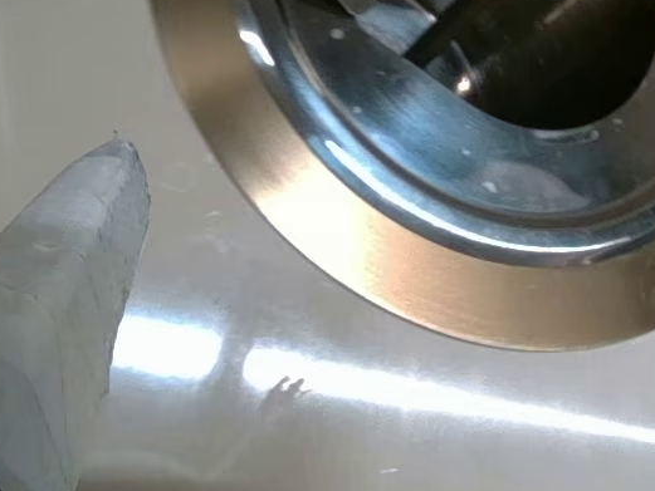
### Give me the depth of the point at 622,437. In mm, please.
322 mm

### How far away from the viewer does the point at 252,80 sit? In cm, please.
28.9 cm

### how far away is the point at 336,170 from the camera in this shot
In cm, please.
29.6 cm

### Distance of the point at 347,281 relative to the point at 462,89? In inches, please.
3.6 in

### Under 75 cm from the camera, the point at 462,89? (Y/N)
Y

